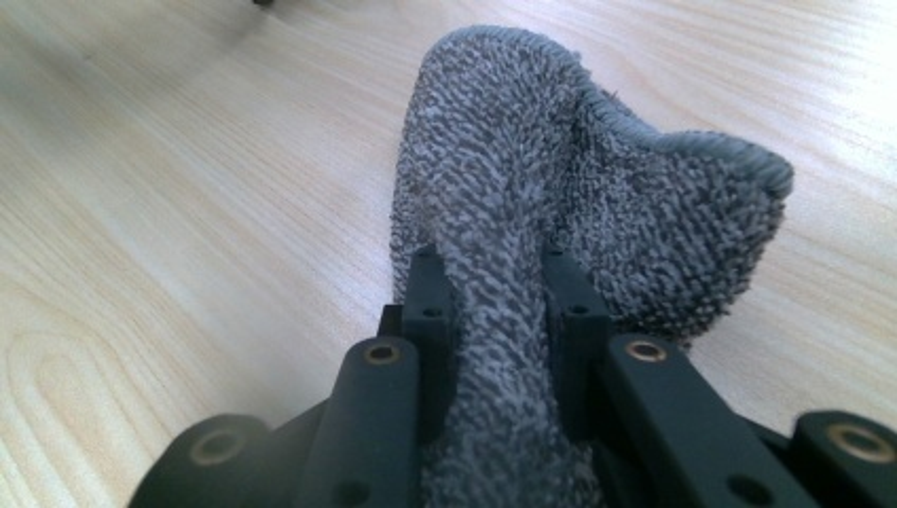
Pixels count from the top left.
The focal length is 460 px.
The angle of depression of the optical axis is 62 deg.
